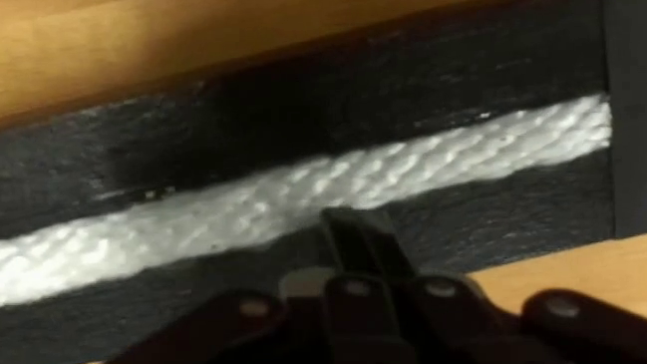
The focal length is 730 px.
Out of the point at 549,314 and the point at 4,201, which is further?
the point at 4,201

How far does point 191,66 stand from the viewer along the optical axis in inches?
8.63

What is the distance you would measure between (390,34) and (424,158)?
1.26 inches

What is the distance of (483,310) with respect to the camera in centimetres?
12.6

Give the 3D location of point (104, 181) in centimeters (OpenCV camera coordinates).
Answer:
(-5.4, 0.0, 17.3)

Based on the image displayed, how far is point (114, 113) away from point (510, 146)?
98 mm

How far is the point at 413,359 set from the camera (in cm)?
10.2

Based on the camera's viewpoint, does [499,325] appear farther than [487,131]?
No

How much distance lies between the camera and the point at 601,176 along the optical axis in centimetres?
19.6

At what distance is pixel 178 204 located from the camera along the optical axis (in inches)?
7.06

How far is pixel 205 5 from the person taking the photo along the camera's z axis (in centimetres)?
21.3

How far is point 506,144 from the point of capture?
0.188m

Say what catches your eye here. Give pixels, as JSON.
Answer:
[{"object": "string", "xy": [65, 251]}]

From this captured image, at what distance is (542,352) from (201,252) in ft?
0.327

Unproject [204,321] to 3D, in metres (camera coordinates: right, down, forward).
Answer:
(-0.019, 0.022, 0.114)

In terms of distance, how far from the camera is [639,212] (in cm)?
20.1

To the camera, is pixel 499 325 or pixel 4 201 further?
pixel 4 201

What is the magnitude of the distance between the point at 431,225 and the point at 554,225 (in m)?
0.033
